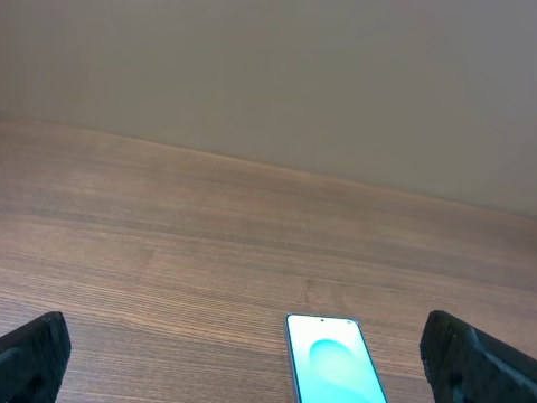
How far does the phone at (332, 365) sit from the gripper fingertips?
23.3 centimeters

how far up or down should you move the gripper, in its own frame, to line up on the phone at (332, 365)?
down by 17.6 centimeters

